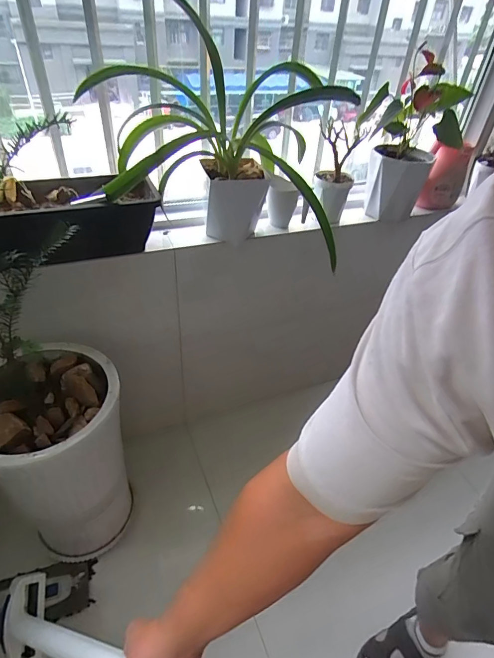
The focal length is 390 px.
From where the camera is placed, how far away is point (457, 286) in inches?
8.33

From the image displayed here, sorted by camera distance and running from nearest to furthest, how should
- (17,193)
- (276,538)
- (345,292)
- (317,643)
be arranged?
(276,538) → (17,193) → (317,643) → (345,292)

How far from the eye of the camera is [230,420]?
4.949ft

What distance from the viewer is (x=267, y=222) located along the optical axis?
3.547 feet

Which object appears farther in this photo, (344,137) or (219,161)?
(344,137)

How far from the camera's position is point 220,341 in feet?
4.215

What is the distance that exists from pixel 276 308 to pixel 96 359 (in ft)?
1.919

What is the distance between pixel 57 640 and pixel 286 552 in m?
0.481

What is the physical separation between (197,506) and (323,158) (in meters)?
1.225

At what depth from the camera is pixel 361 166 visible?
120.2 centimetres

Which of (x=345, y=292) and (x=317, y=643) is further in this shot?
(x=345, y=292)

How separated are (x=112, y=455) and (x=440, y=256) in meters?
0.802

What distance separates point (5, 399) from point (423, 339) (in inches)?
31.83

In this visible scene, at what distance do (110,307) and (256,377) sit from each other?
0.621 meters

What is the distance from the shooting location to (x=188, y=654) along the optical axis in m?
0.428

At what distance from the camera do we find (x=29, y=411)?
0.777 m

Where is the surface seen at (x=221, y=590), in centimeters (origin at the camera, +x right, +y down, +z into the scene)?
(-2.5, 25.5, 38.1)

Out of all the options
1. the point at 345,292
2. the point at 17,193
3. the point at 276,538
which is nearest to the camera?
the point at 276,538

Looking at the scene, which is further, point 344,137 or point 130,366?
point 130,366

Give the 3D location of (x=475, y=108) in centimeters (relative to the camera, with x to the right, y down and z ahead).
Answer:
(62.4, -60.4, 106.7)

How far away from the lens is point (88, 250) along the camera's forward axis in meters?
0.830

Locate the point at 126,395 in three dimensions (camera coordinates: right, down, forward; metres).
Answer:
(-0.397, 0.218, 1.282)

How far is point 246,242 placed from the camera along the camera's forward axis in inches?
39.40
